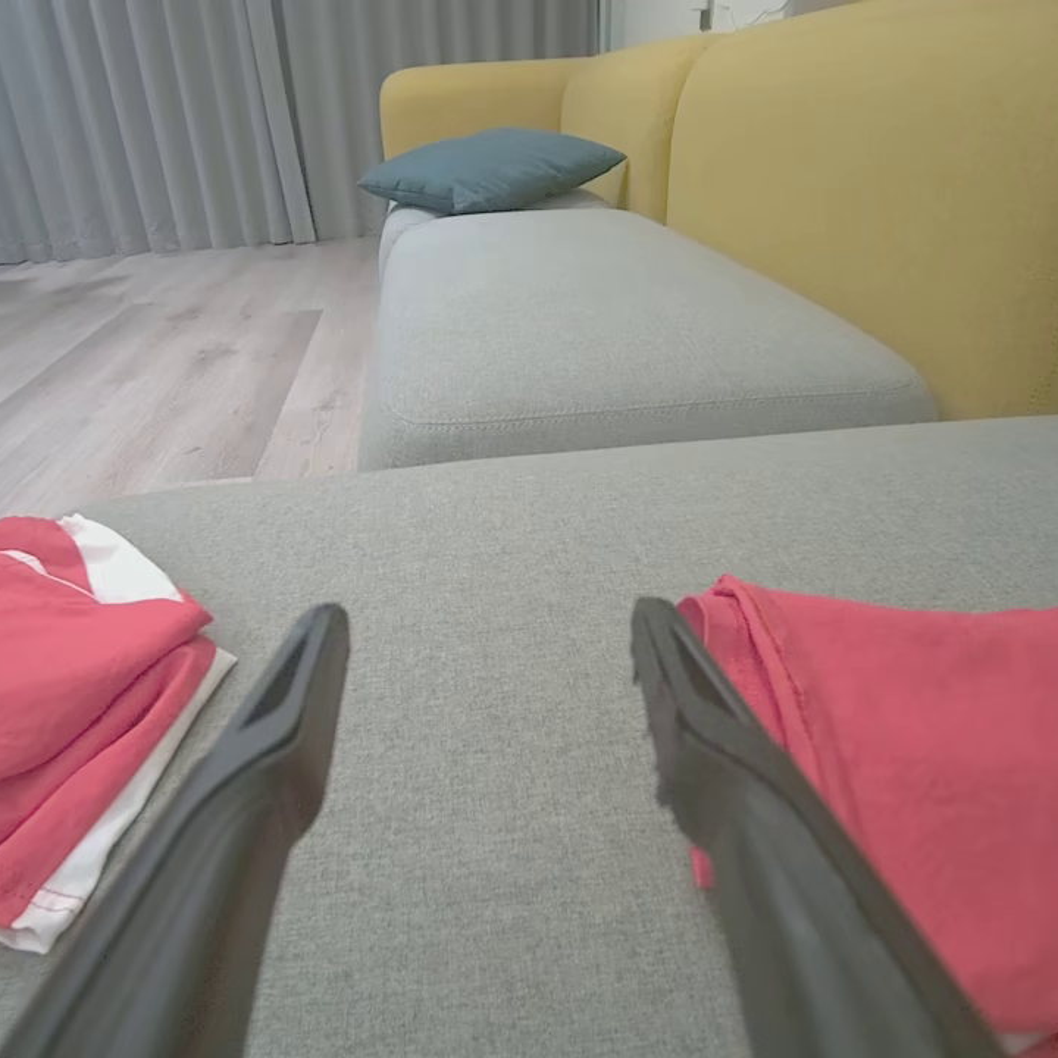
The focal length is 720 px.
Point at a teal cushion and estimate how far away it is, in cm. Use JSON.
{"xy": [490, 171], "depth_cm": 158.2}
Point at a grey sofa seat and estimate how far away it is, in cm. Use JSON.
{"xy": [495, 923], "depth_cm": 21.3}
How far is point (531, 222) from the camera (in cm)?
137.0
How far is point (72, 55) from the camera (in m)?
3.035
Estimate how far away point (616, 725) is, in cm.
26.9
